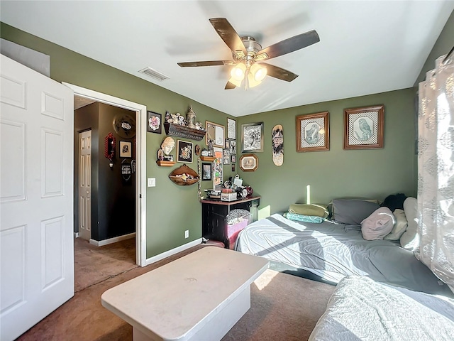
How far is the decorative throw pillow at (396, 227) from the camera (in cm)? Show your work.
Endpoints: (402, 209), (391, 240)
Physical size ~ 36.6 cm
Size in pixels = sqrt((402 - 391)**2 + (240 - 209)**2) = 33 px
Focal length ~ 220 px
Distance from the camera = focal length * physical size / size in pixels = 220 * 36.6 / 33 = 244.0 cm
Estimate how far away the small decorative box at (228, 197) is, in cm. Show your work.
Endpoints: (220, 197), (237, 196)
Physical size ~ 27.9 cm
Size in pixels = sqrt((237 - 220)**2 + (197 - 196)**2) = 17 px
Distance from the camera = focal length * physical size / size in pixels = 220 * 27.9 / 17 = 361.1 cm
